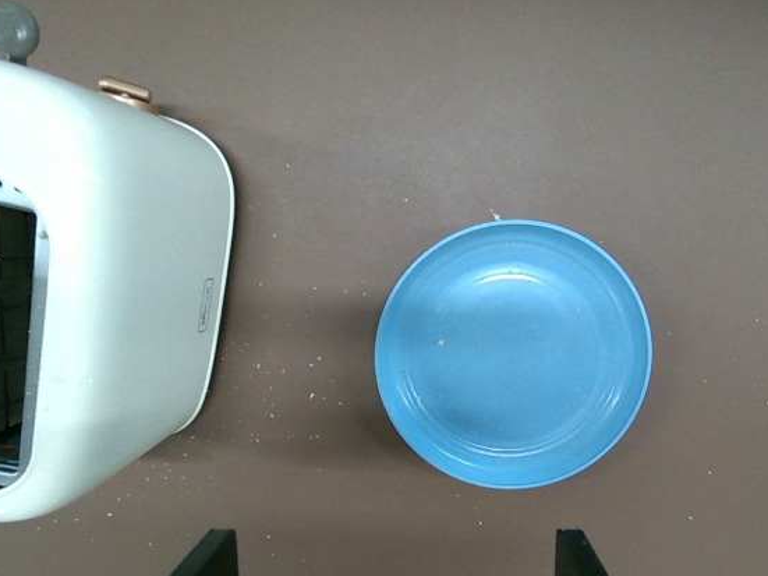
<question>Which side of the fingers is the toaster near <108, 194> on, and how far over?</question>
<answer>left by 13.8 centimetres</answer>
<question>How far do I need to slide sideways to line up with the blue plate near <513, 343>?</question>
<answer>right by 7.0 centimetres</answer>
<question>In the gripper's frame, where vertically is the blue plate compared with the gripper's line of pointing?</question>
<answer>up by 3.6 centimetres</answer>
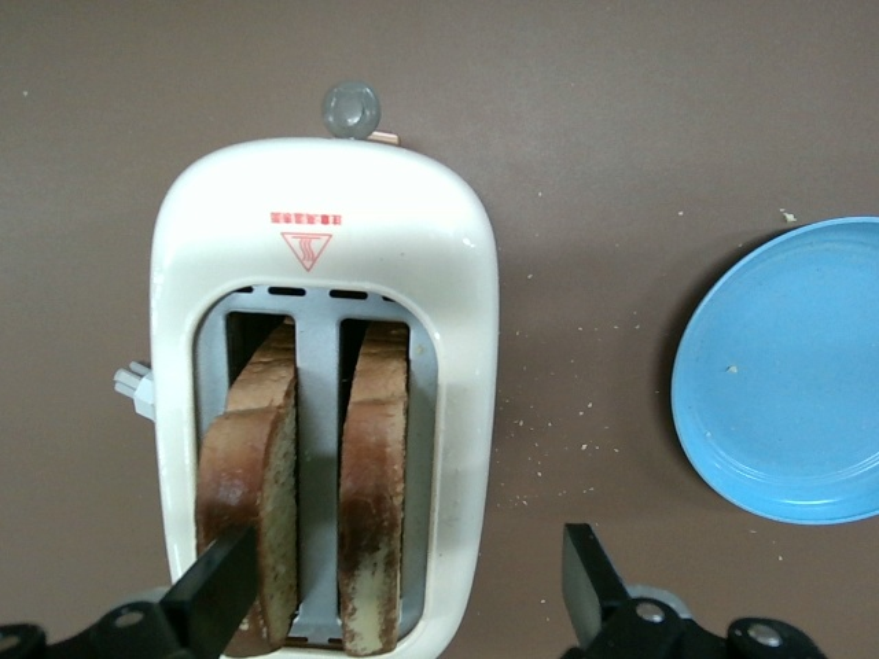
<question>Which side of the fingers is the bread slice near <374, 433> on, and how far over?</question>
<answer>left by 1.1 centimetres</answer>
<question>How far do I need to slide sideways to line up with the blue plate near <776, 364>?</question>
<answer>right by 22.5 centimetres</answer>
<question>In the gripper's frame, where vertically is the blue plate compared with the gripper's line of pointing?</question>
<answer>up by 2.8 centimetres</answer>
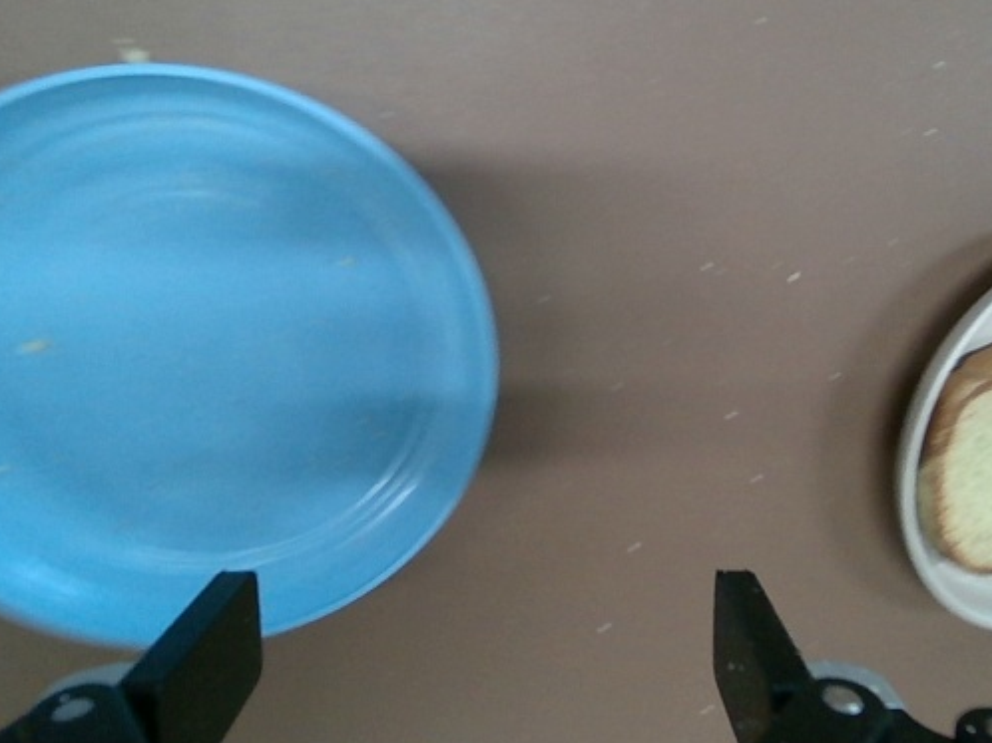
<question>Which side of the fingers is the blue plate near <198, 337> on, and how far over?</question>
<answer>left by 10.7 centimetres</answer>
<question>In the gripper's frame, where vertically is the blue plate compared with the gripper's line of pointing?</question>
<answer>up by 3.9 centimetres</answer>
